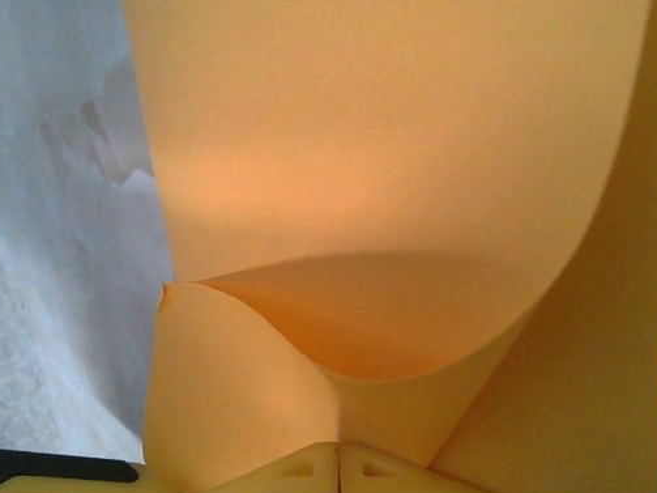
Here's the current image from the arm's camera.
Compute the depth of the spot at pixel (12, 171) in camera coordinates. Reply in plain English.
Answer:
About 0.20 meters from the camera.
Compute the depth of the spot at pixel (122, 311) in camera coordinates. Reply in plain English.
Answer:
About 0.15 meters from the camera.
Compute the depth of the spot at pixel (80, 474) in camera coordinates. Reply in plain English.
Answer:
About 0.12 meters from the camera.
